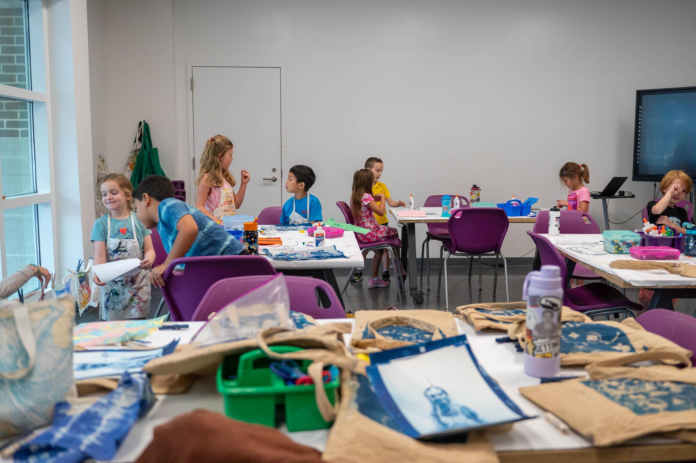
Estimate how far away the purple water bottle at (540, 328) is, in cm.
112.4
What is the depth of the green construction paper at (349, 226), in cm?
351.6
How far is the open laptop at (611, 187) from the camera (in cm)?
568.8
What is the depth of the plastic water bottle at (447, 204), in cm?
513.3
